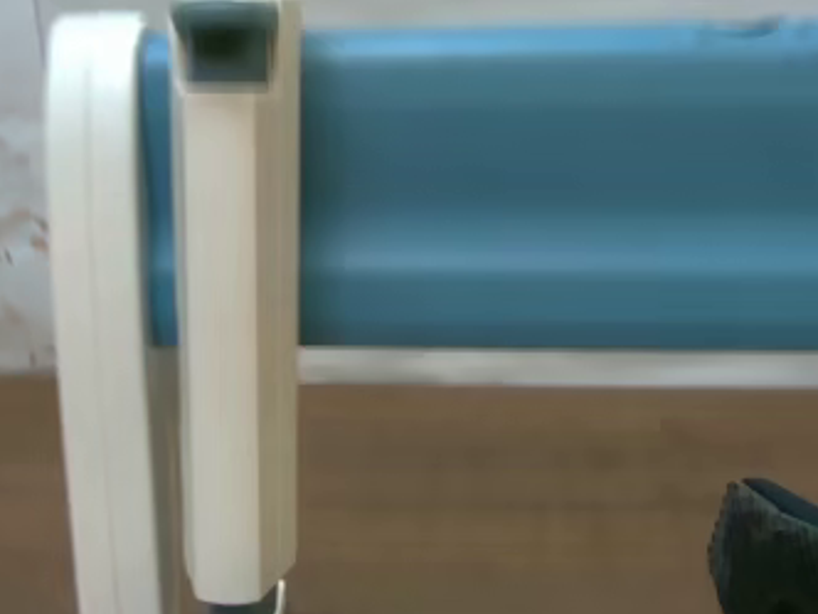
[request] Suppose you stand behind the camera facing the same way. Which shoulder, right or left, is the pipette farther from?
[reply] Right.
[request] Which of the image's two halves, left or right, should you print if you want the pipette in the print?
[reply] Left.
